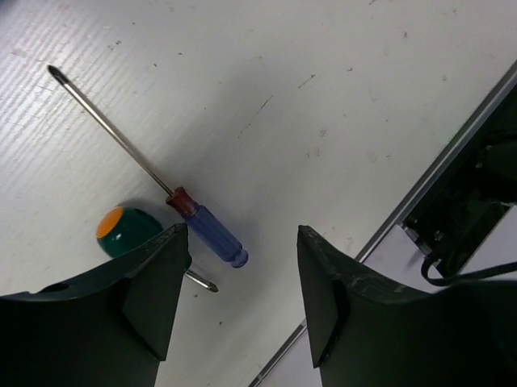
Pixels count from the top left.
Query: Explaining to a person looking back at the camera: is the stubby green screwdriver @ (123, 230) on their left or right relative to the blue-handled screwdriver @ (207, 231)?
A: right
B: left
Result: A
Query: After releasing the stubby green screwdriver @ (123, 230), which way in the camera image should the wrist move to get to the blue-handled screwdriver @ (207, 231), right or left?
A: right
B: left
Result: A
